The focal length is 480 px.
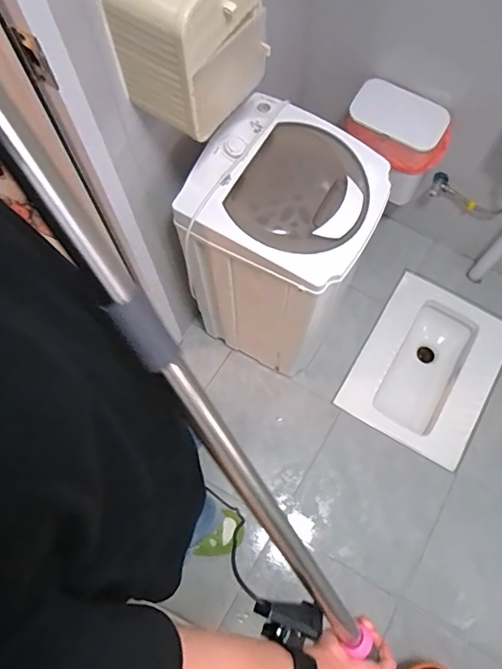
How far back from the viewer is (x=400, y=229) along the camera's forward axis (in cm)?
169.9

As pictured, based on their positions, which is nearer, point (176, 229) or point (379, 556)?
point (176, 229)

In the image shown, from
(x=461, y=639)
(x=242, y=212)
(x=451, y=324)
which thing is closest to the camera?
(x=242, y=212)

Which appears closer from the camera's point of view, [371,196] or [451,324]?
[371,196]

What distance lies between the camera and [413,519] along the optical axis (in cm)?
127.3

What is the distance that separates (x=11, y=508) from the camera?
31.5 cm

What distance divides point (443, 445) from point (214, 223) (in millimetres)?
966

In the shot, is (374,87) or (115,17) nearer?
(115,17)

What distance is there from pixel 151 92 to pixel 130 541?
2.160 ft

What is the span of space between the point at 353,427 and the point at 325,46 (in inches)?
42.56

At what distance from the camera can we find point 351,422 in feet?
4.70

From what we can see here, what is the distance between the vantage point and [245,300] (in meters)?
1.33

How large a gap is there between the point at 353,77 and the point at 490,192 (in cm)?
50.4

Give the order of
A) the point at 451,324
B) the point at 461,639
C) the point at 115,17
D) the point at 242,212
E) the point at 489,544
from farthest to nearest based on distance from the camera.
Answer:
the point at 451,324 > the point at 489,544 > the point at 461,639 > the point at 242,212 > the point at 115,17

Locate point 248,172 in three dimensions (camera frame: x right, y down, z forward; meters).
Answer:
(-0.001, -0.339, 1.036)

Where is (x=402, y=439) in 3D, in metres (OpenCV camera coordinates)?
(0.464, 0.322, 1.409)

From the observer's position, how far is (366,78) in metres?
1.33

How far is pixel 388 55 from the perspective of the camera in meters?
1.29

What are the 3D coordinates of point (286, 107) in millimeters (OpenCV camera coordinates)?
(80, -480, 1047)

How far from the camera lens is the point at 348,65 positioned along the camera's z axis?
4.405 feet

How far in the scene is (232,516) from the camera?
128.9 centimetres

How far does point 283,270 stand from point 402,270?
0.87 m

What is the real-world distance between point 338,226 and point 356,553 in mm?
969
